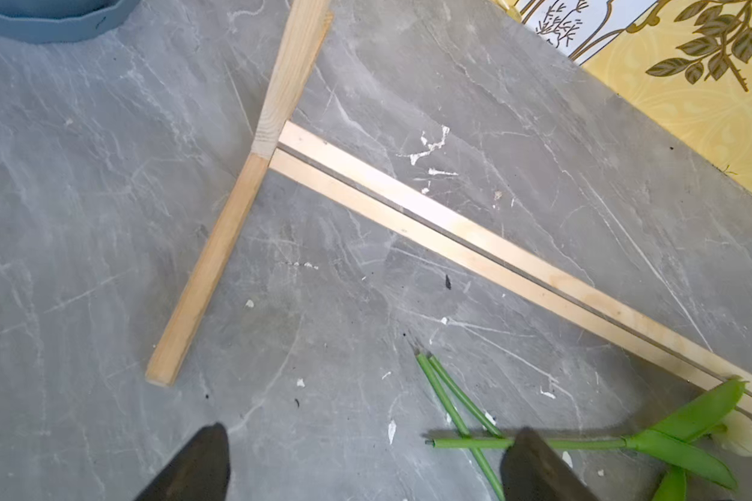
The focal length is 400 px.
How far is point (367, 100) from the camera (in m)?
0.328
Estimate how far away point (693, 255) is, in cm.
44.0
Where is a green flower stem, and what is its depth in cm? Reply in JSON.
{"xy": [478, 414], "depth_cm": 25.9}
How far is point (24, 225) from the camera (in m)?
0.196
